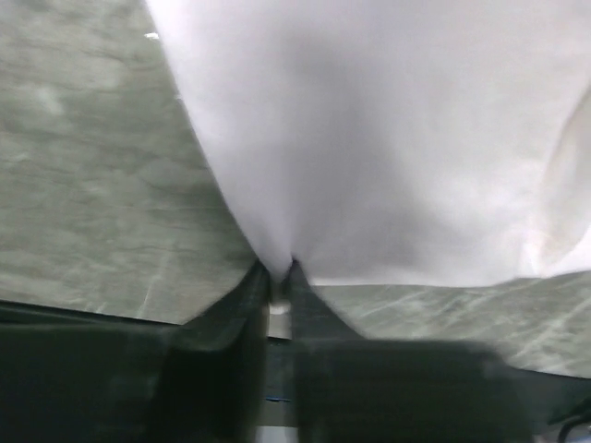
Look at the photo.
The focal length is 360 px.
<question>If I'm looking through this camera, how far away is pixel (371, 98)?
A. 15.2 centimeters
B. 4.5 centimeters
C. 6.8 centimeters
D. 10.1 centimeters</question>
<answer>D. 10.1 centimeters</answer>
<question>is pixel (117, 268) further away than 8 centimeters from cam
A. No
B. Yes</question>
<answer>B. Yes</answer>
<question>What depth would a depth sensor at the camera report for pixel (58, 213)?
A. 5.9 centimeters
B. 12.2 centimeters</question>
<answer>B. 12.2 centimeters</answer>
